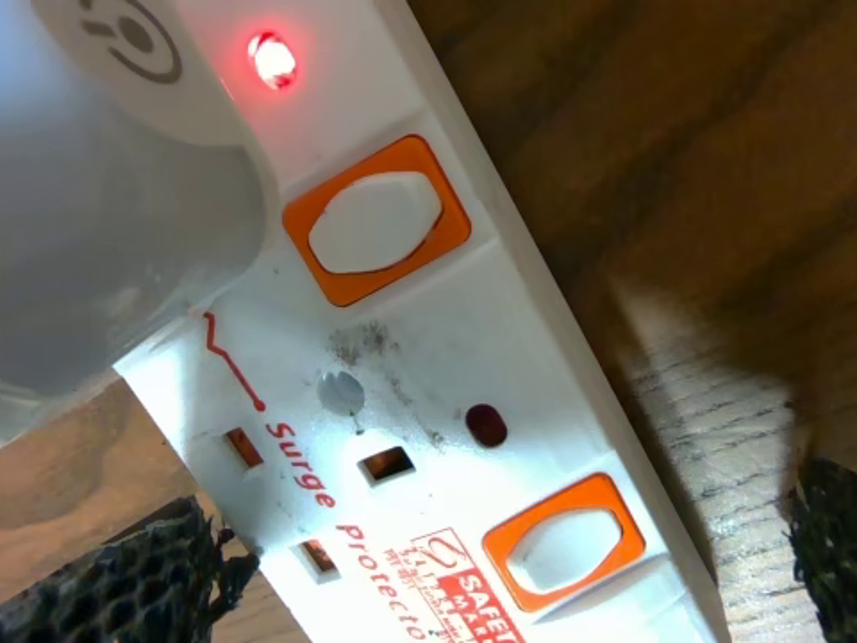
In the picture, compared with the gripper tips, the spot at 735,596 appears lower.
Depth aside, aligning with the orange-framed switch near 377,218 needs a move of 1 cm to the left and 5 cm up.
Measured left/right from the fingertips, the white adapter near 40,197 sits 3 cm to the left.
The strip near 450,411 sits 8 cm from the camera.
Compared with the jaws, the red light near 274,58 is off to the left.
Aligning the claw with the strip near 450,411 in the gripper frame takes 0 cm to the left and 3 cm up.
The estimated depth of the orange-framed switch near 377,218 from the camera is 7 cm.
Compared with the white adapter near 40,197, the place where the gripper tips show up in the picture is lower.
